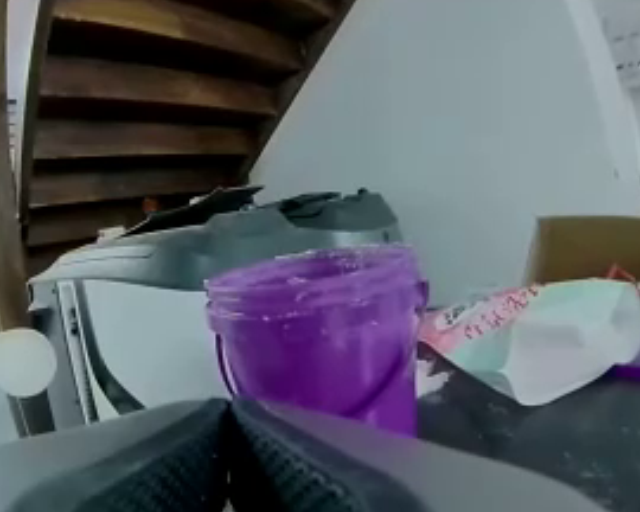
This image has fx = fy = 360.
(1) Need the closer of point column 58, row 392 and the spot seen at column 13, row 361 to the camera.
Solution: spot seen at column 13, row 361
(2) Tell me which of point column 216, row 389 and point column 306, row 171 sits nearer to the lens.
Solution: point column 216, row 389
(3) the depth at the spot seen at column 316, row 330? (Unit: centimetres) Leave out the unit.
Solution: 21.4
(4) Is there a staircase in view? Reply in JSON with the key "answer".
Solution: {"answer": "yes"}
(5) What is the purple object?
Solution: a plastic bucket
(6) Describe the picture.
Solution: A gripper points at a purple plastic bucket on a dark surface, with a crumpled plastic bag and a cardboard box to the right, and a grey bin-like object and wooden stairs behind.
